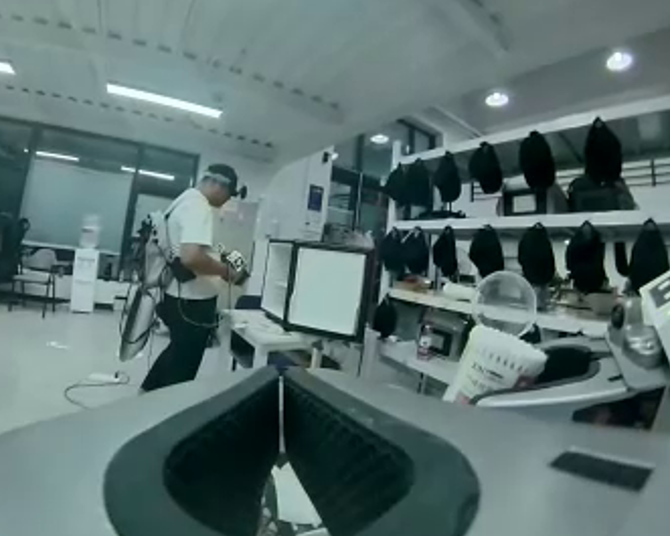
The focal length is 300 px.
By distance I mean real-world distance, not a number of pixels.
Measure the straight-line distance from the spot at [304, 21] to the spot at [185, 174].
3.21 m.

Measure the straight-line distance from the spot at [144, 63] to the spot at [108, 276].
3.07 m.

Measure the straight-line distance from the spot at [547, 126] to the spot at [63, 385].
3.21 m.

does the spot at [63, 385] sit further than 0.7 m away from the lens
Write 1 for yes and 0 for no.
1

What's the z-distance of the spot at [144, 63] from the camera?
1.95 m.

What's the camera depth reading for the spot at [496, 63]?
1.96 m.

